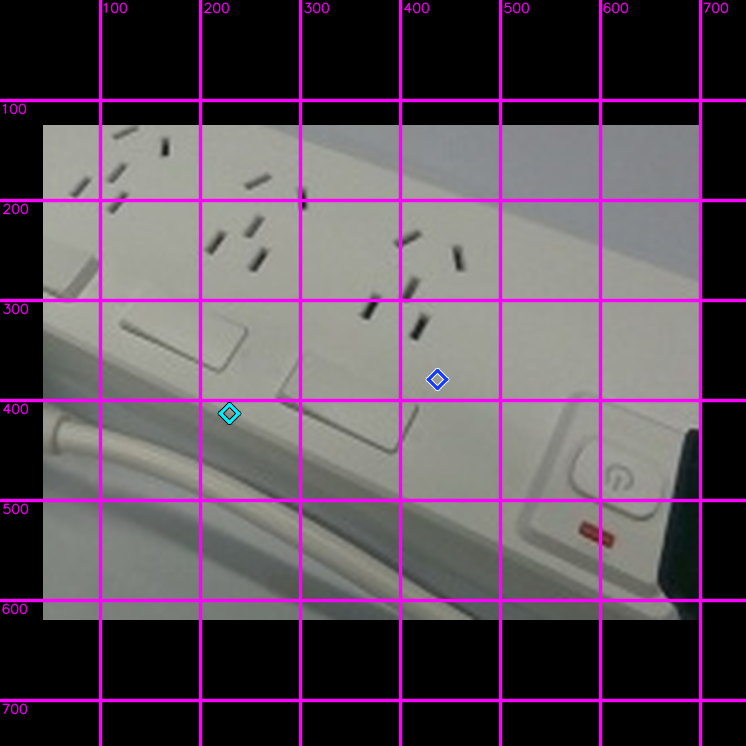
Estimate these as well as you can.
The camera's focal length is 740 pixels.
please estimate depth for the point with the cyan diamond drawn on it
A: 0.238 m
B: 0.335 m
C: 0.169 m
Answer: C
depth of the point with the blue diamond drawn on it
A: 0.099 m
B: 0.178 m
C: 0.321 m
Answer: B
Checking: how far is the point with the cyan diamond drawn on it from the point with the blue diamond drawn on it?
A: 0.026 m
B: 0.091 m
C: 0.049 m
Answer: C
